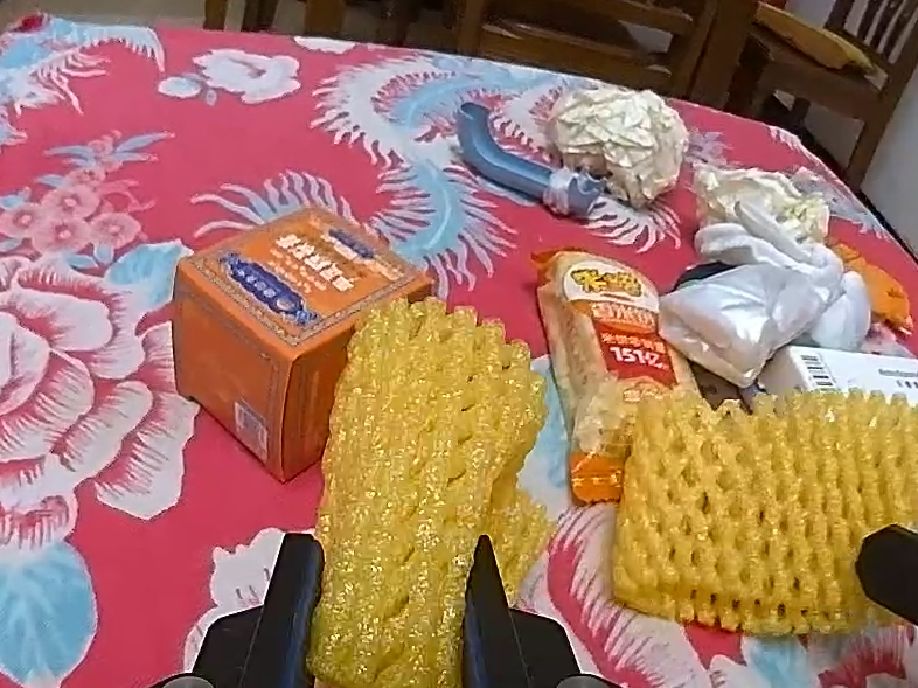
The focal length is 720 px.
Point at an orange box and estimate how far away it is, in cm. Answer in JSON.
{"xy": [269, 306], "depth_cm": 16.3}
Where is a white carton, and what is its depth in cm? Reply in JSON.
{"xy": [794, 369], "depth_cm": 21.7}
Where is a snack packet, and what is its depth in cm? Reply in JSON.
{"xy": [613, 359], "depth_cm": 20.5}
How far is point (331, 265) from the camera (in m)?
0.18
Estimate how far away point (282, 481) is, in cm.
18.2
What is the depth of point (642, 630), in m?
0.17
